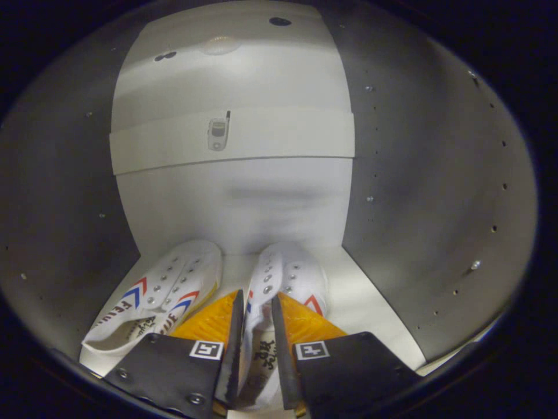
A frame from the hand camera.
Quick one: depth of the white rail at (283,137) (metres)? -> 0.220 m
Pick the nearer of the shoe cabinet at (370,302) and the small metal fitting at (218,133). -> the shoe cabinet
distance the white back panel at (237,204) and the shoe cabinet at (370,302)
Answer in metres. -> 0.216 m
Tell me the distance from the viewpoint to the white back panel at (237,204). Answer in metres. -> 0.246 m
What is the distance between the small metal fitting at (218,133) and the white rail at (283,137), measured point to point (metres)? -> 0.079 m
